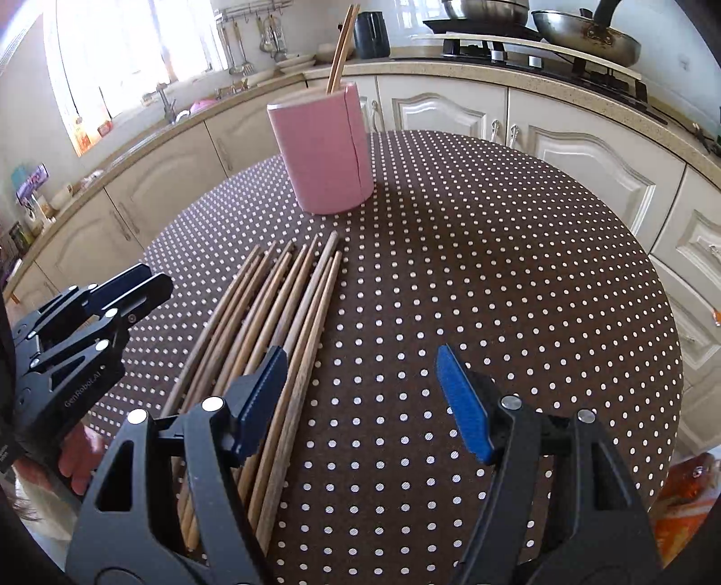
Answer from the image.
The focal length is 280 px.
the spot at pixel (x=532, y=372) z distance from camera = 0.128m
depth order the spot at pixel (x=442, y=414) vs the spot at pixel (x=359, y=55) - farther = the spot at pixel (x=359, y=55)
depth to the spot at pixel (x=324, y=326) = 0.175m
depth of the spot at pixel (x=236, y=54) = 1.030m
camera depth of the spot at pixel (x=578, y=128) = 0.358m
the spot at pixel (x=247, y=133) camera range = 0.886m
the spot at pixel (x=532, y=372) → the spot at pixel (x=359, y=55) length = 1.294m
